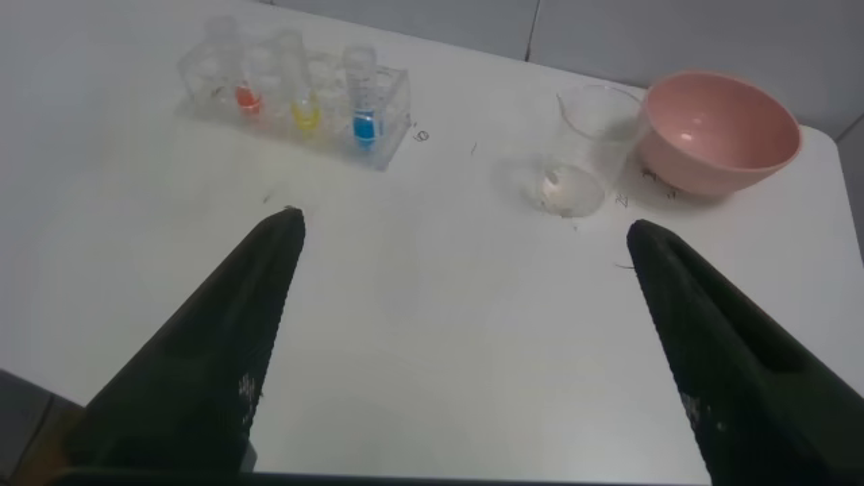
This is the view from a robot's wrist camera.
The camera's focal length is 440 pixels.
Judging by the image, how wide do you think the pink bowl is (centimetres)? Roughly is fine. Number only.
15
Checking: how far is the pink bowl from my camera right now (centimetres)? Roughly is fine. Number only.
48
